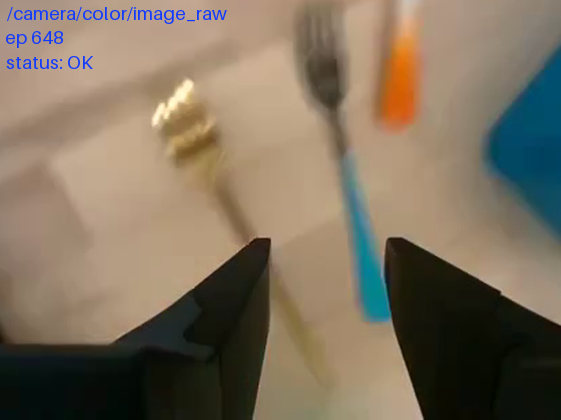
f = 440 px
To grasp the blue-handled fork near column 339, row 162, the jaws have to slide right.
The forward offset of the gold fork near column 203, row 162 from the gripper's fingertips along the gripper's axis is 116 mm.
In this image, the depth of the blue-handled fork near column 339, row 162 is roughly 235 mm.
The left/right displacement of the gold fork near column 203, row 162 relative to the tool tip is 52 mm to the left.
